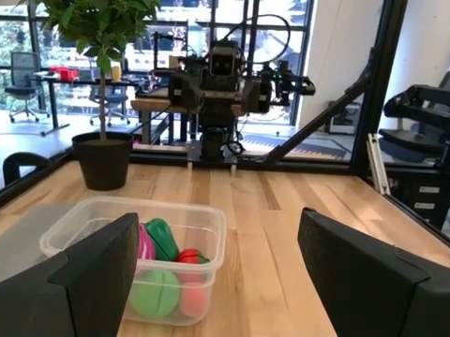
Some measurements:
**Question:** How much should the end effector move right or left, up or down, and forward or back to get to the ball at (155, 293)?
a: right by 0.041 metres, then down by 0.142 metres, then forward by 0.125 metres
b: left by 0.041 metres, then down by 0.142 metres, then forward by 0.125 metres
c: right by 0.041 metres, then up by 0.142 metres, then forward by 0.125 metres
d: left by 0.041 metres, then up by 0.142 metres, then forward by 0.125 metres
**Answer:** b: left by 0.041 metres, then down by 0.142 metres, then forward by 0.125 metres

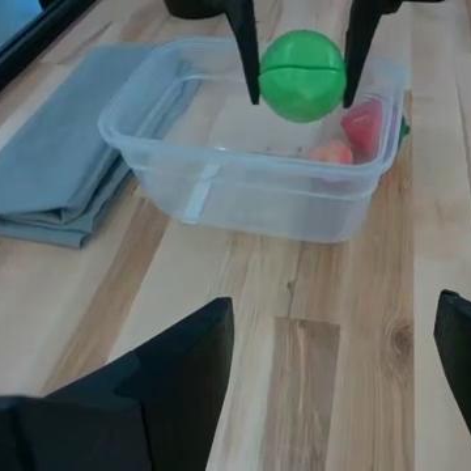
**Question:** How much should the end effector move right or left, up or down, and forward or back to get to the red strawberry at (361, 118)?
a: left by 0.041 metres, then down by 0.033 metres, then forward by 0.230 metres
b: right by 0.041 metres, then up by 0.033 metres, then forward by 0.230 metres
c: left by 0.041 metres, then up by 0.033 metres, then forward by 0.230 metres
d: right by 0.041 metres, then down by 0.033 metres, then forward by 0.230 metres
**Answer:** b: right by 0.041 metres, then up by 0.033 metres, then forward by 0.230 metres

